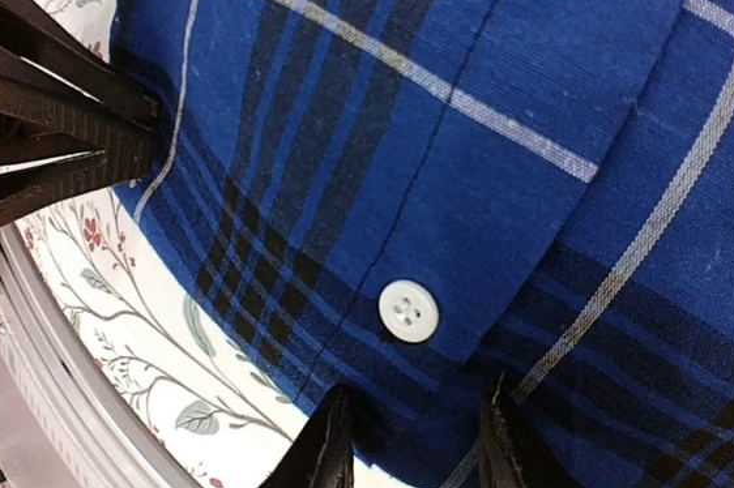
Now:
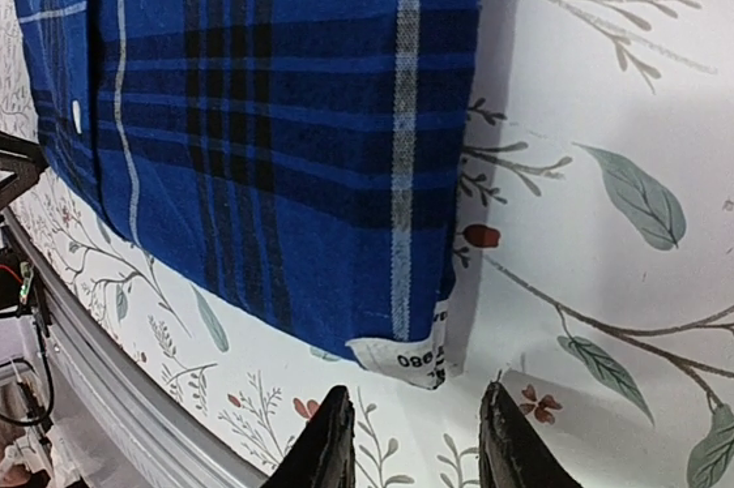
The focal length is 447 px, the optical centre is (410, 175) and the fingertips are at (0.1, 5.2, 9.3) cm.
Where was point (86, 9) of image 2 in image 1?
[585, 178]
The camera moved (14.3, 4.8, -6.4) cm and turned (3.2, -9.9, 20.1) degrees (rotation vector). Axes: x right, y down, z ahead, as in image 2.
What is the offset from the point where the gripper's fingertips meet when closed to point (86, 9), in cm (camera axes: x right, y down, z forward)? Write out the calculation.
Same point in image 1: (585, 178)
Lens distortion: too large to triangulate
Estimated depth ≈ 11.6 cm
Right of the camera ≈ -10.9 cm
Down from the camera ≈ -5.6 cm
From the fingertips = (right, down, depth) − fingertips = (-10.9, -5.6, 11.6) − (0.1, 5.2, 9.3) = (-11.0, -10.8, 2.3) cm
Would the fingertips close on that exact spot? no
